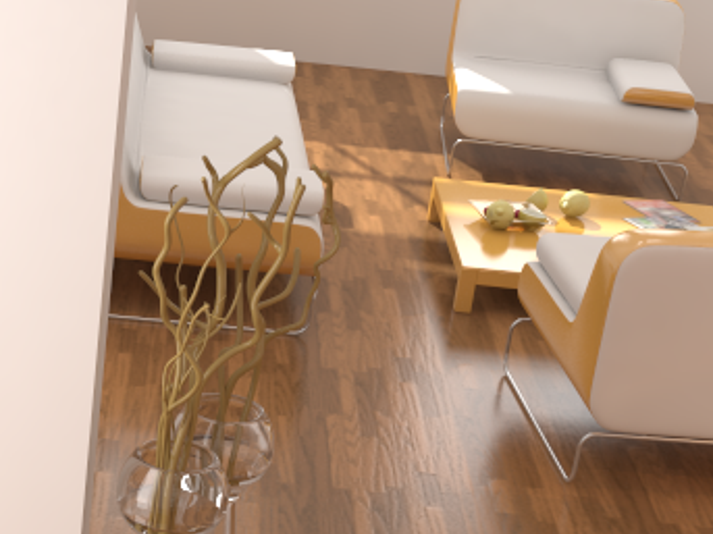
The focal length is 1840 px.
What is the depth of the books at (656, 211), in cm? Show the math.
Edges: (623, 200), (699, 227)
Real span ≈ 28.2 cm
Apparent span = √((699 - 623)² + (227 - 200)²) = 81 px
Distance = focal length · real span / apparent span = 1840 · 28.2 / 81 = 640.6 cm
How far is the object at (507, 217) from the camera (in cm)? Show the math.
Edges: (480, 215), (546, 215)
Real span ≈ 22.1 cm
Apparent span = 546 - 480 = 66 px
Distance = focal length · real span / apparent span = 1840 · 22.1 / 66 = 616.1 cm
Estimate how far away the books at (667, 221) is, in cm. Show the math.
Edges: (626, 221), (698, 222)
Real span ≈ 24.6 cm
Apparent span = √((698 - 626)² + (222 - 221)²) = 72 px
Distance = focal length · real span / apparent span = 1840 · 24.6 / 72 = 628.7 cm
